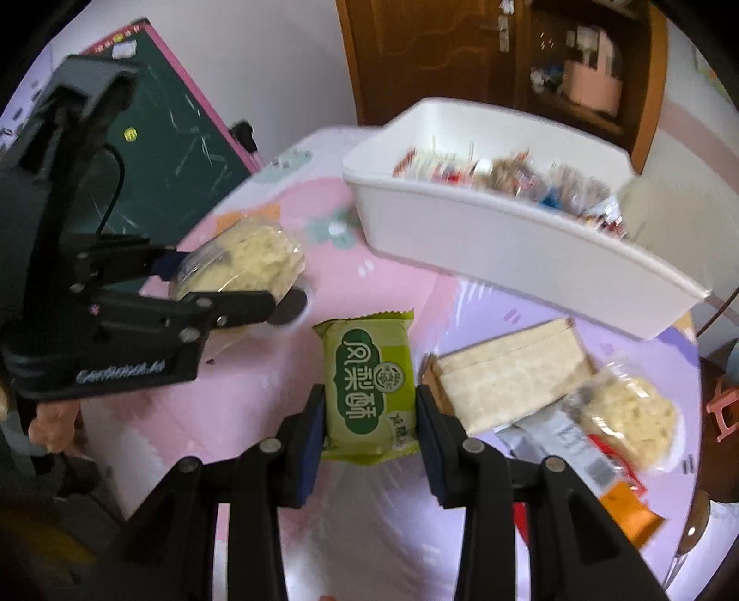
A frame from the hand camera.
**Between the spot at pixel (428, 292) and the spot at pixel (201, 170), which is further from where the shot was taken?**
the spot at pixel (201, 170)

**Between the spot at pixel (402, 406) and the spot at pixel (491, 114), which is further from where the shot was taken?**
the spot at pixel (491, 114)

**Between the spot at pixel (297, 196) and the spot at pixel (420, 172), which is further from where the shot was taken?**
the spot at pixel (297, 196)

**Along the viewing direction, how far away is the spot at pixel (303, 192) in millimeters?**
approximately 343 millimetres

